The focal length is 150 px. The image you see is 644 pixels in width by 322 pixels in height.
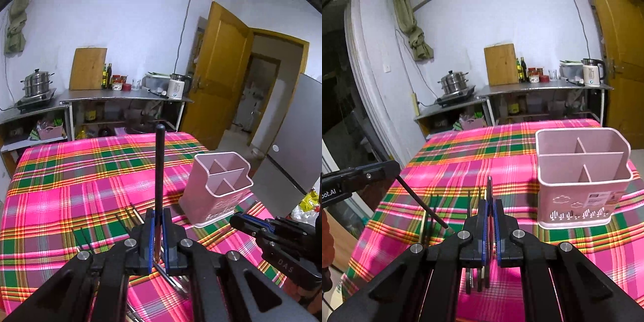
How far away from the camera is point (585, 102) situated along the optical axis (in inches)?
48.85

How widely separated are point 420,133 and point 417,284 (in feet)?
5.285

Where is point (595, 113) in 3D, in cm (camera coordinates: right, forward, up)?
(112.0, 117.7, 49.0)

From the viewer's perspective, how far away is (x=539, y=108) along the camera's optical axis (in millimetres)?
1424

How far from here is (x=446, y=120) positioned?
151.7 cm

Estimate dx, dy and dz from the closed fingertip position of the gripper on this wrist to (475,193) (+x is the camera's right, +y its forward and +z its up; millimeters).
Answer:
(-23, 224, -35)

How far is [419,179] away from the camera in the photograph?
0.458 metres

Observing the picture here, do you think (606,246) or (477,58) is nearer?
(606,246)

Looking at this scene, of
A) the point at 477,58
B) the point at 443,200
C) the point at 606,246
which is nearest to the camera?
the point at 606,246

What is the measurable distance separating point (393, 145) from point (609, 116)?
204.9 cm

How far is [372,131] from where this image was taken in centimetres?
150.4

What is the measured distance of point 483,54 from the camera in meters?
1.330

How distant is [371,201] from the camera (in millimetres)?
1537

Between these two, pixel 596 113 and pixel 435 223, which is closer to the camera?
pixel 435 223

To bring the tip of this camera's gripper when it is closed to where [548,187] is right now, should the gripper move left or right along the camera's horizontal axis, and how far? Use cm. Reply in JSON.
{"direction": "right", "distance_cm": 7.6}

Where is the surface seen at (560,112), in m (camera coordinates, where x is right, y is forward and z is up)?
(0.764, 1.325, 0.489)

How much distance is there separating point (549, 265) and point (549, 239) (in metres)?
0.188

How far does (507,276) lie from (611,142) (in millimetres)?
282

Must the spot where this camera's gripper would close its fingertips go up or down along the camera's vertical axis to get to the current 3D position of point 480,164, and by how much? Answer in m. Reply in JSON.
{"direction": "up", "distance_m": 0.032}

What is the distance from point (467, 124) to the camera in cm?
134.1

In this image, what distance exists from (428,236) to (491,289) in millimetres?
172

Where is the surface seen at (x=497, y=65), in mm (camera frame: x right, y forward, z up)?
(138, 1333, 980)

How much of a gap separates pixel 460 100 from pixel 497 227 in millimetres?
1324

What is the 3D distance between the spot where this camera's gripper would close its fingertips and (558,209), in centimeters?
13.5

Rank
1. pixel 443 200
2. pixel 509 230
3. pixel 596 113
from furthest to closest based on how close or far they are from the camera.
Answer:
1. pixel 596 113
2. pixel 443 200
3. pixel 509 230

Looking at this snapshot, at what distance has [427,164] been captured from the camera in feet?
1.705

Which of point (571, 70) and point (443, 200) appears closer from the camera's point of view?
point (443, 200)
